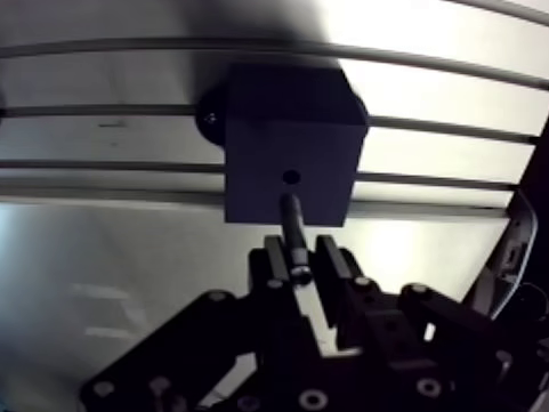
Q1. camera to point (221,298) distance pls
I need it in cm.
A1. ~12.8 centimetres.

Q2. Give me the range from the camera to point (29,263). I need it in cm.
A2. ~38.3 centimetres.

Q3. Point (29,263) is how far from point (37,394), in cm?
A3. ~37.6 centimetres.

